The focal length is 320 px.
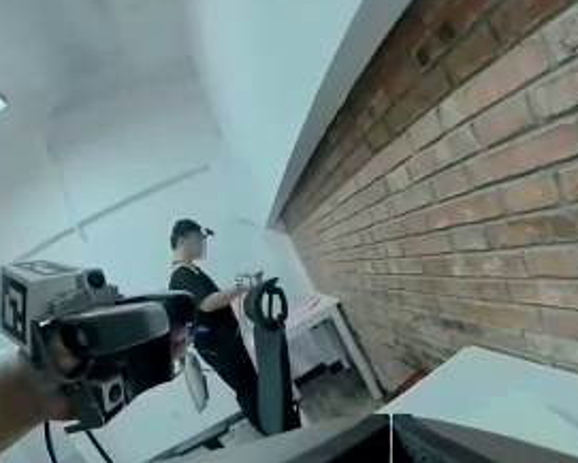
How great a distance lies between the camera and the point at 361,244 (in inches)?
46.67

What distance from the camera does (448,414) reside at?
1.658ft

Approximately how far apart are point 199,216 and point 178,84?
3.976 ft

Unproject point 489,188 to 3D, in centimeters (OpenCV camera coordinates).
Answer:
(33.2, -8.0, 47.6)

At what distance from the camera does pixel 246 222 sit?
9.431 ft

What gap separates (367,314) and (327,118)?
99.7cm

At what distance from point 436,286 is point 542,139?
518 millimetres

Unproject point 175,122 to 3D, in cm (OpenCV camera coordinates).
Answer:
(-101.3, -94.5, 289.8)

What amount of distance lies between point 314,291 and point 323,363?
710mm

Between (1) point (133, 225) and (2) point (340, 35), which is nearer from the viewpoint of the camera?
(2) point (340, 35)

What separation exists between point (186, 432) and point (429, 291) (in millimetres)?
2757

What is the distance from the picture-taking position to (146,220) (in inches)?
111.10

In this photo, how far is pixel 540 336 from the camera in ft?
1.496

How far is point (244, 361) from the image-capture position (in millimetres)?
2094

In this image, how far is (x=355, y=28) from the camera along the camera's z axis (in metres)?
0.465

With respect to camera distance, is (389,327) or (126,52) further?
(126,52)

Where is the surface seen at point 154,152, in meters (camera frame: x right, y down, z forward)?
(-1.175, -0.678, 2.870)

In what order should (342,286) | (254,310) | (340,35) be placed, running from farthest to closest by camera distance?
(342,286), (254,310), (340,35)

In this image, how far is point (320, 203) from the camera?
1465mm

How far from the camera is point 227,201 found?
289.0 centimetres

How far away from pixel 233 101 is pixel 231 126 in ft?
1.601

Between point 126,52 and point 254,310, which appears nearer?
point 254,310

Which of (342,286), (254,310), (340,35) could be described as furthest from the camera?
(342,286)
